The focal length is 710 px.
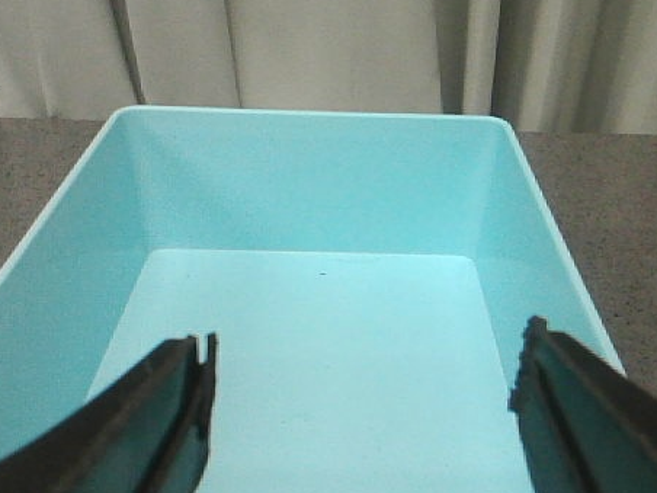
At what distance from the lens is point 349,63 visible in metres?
0.619

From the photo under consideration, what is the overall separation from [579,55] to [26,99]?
0.510m

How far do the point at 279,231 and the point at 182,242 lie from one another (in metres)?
0.066

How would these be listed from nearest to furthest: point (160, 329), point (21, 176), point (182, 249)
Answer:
point (160, 329) < point (182, 249) < point (21, 176)

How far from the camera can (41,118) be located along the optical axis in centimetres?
66.9

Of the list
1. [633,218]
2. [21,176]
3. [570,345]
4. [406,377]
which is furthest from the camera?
[21,176]

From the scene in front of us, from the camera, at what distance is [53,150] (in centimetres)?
61.0

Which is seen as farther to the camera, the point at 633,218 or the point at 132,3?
the point at 132,3

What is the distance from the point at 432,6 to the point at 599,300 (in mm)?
292

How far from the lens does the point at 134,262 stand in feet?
1.480

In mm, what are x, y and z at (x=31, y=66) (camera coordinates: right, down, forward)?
(-264, -161, 646)

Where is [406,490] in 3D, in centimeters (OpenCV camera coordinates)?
(3.5, 11.0, 32.8)

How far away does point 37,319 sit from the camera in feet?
1.051

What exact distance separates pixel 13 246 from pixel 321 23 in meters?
0.300

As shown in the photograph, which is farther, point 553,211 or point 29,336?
point 553,211

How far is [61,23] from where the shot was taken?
608mm

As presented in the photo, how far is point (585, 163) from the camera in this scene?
2.000ft

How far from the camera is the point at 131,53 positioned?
2.082 ft

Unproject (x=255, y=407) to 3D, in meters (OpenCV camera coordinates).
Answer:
(-0.037, 0.082, 0.370)

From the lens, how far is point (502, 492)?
0.327 meters

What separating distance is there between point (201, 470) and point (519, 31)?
59.6 centimetres

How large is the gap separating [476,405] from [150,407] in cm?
30.1

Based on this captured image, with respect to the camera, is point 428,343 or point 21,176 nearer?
point 428,343
